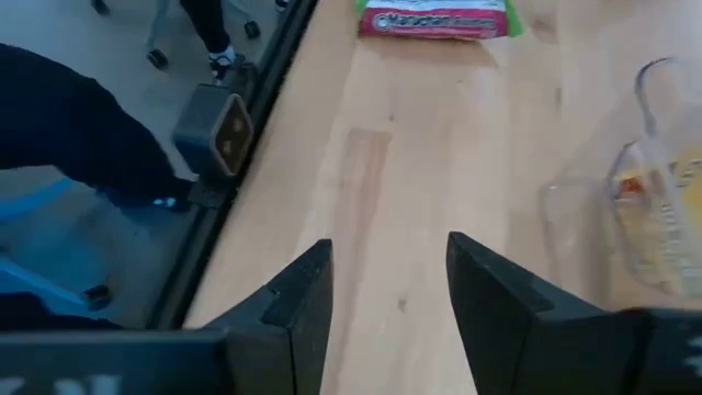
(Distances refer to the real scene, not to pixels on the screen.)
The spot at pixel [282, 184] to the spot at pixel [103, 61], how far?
137.4cm
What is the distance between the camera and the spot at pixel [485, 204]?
25.8cm
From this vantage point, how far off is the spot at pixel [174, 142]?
20.9cm
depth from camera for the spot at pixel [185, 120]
20.8cm
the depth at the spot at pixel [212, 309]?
21.7cm
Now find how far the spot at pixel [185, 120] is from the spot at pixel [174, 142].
1.5cm
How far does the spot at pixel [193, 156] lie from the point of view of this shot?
21.8cm
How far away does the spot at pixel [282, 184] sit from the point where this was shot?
25.7cm
